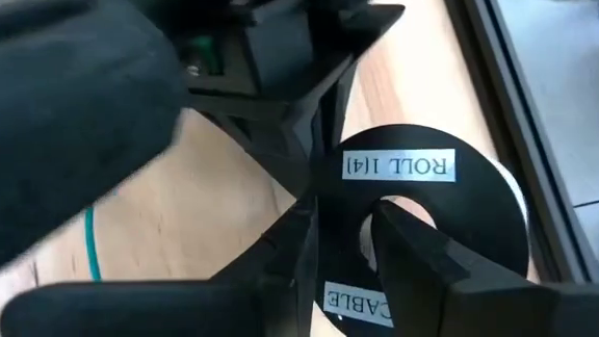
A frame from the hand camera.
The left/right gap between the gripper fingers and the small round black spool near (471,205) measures 3 cm right.
